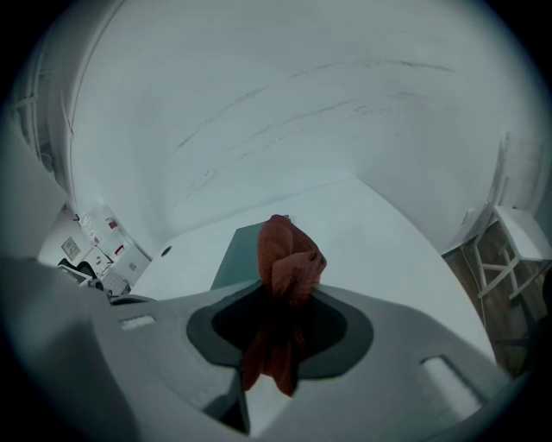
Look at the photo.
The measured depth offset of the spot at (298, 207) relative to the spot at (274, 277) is 25 cm.
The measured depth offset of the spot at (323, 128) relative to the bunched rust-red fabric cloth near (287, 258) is 20 cm.
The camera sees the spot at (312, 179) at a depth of 38 cm.
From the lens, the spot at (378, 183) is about 35 cm away.
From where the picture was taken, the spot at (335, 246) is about 20 cm away.
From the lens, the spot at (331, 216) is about 26 cm away.
